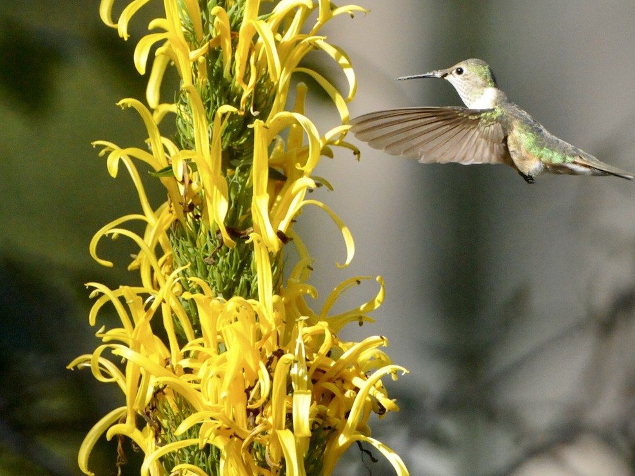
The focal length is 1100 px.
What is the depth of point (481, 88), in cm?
35.9
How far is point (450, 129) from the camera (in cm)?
32.8
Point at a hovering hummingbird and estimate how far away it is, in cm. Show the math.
Position in the image: (476, 131)
Edges: (353, 119), (632, 175)
Size in pixels = √((632 − 353)² + (175 − 119)²) = 285 px
Actual size ≈ 8.9 cm
Depth = focal length × actual size ÷ size in pixels = 1100 × 8.9 ÷ 285 = 34.4 cm
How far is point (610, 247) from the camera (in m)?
0.427
